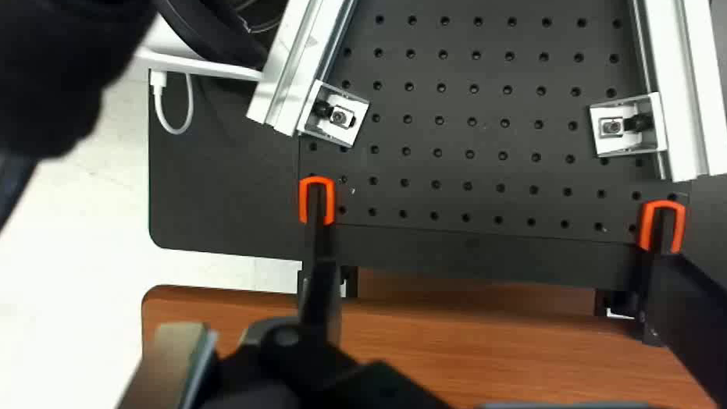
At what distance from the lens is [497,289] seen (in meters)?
0.49

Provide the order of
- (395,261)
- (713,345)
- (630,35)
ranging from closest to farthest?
(713,345) → (630,35) → (395,261)

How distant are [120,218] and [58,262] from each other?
216mm

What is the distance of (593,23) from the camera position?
0.42 metres

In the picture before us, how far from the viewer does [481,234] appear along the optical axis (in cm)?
46.0

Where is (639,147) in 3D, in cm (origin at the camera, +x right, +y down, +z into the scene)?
(20.5, -4.3, 41.3)

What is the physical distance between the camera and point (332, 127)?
470mm

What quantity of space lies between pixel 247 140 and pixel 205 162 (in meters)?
0.04

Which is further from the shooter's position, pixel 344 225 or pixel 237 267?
pixel 237 267

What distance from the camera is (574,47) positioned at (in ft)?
1.40

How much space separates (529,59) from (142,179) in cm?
123.2

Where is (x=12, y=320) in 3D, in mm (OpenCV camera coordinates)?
(-931, 309, 1585)

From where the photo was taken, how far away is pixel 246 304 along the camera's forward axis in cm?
50.3

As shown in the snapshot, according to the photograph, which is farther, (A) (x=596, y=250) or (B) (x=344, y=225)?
(B) (x=344, y=225)

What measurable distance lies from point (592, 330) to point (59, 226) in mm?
1446

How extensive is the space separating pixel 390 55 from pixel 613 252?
0.775ft

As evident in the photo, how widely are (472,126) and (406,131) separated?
5.3 cm

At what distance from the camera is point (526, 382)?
45.7 centimetres

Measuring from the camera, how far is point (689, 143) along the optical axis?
391mm

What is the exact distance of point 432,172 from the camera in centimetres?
46.2

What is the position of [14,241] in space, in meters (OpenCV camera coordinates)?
(-0.906, 0.097, 1.556)

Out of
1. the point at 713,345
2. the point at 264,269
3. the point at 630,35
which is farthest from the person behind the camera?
the point at 264,269

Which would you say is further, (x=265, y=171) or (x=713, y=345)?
(x=265, y=171)
